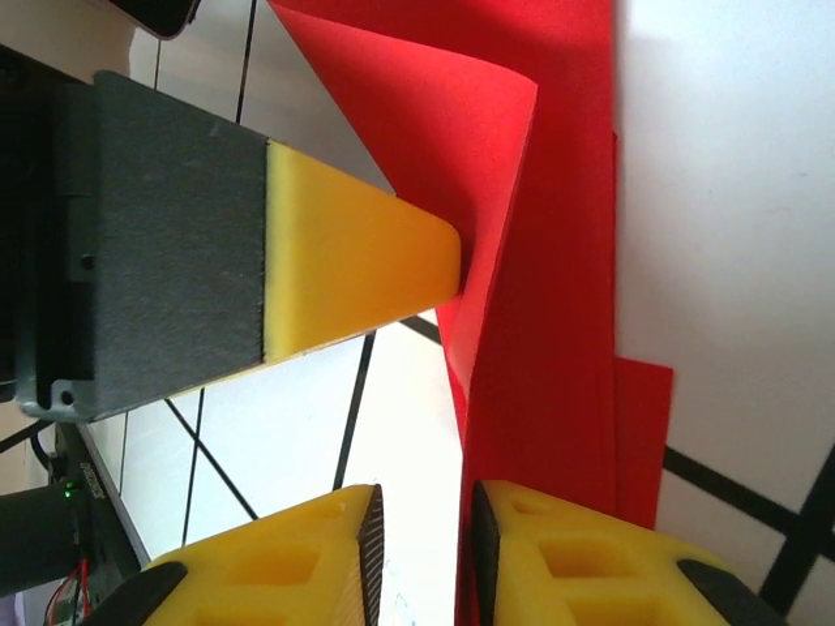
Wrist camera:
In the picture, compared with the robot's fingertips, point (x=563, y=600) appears lower.
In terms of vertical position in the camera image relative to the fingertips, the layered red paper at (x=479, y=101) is further up.
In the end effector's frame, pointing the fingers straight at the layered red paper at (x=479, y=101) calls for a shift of 10 millimeters to the right and 65 millimeters up.
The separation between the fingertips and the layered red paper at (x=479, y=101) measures 80 millimeters.
